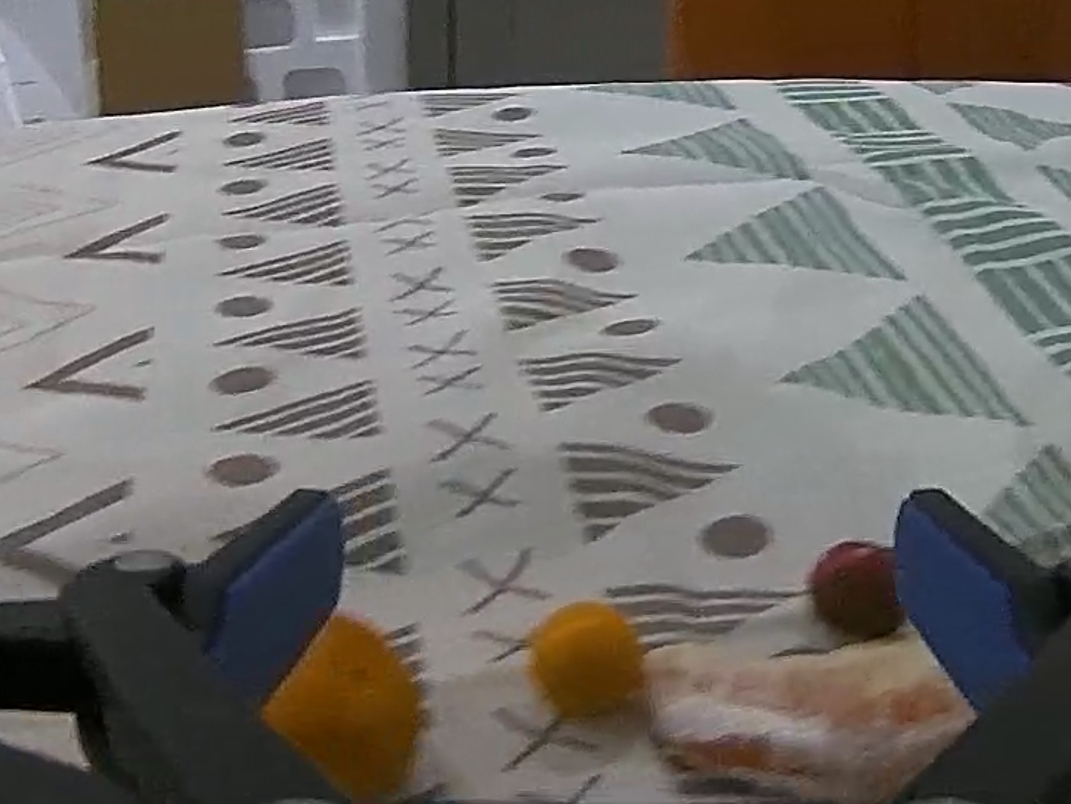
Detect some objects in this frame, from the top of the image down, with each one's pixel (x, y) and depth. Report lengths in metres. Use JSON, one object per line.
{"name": "dark red fruit", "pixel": [853, 586], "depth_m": 0.243}
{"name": "orange fruit", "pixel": [585, 658], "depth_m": 0.221}

